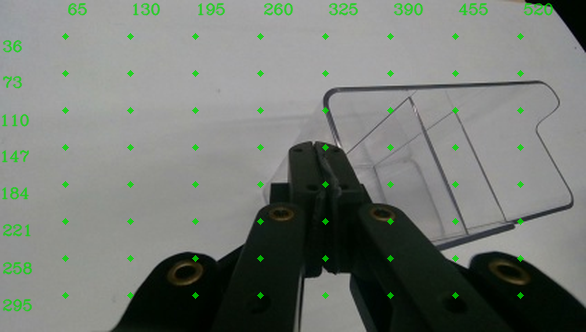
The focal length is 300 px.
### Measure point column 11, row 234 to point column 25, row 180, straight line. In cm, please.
Roughly 2.8 centimetres in a straight line.

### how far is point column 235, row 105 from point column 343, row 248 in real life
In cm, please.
roughly 15.0 centimetres

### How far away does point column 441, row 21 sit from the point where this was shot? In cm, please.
It's roughly 31.7 centimetres from the lens.

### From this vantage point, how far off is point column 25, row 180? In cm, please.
Roughly 15.6 centimetres.

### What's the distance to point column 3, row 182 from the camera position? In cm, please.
It's about 15.3 centimetres away.

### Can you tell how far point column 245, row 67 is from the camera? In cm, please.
22.2 centimetres, roughly.

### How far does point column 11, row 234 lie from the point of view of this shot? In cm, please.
The depth is 14.6 centimetres.

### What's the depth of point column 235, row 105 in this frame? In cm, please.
Roughly 20.8 centimetres from the viewpoint.

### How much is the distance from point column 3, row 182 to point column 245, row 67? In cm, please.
It's about 15.6 centimetres.

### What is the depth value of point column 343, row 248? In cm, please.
Roughly 8.3 centimetres.

